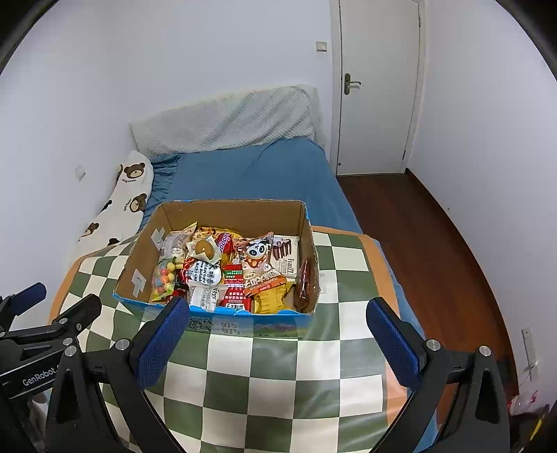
**closer one? the point at (x=135, y=321) / the white door @ (x=377, y=87)**
point at (x=135, y=321)

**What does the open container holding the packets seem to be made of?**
Cardboard

**How far away from the viewer does the spot @ (x=259, y=261) sit? Answer in centimeters. Roughly is fine. Digits only.**
40

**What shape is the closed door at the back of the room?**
It is a tall rectangle.

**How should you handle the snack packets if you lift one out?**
Grip it gently by an edge so you don't crush what's inside.

**what depth is the point at (x=249, y=192) at
Answer in centimeters. Roughly is fine. Digits only.**
110

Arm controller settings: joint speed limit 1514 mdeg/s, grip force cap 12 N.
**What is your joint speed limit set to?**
1514 mdeg/s

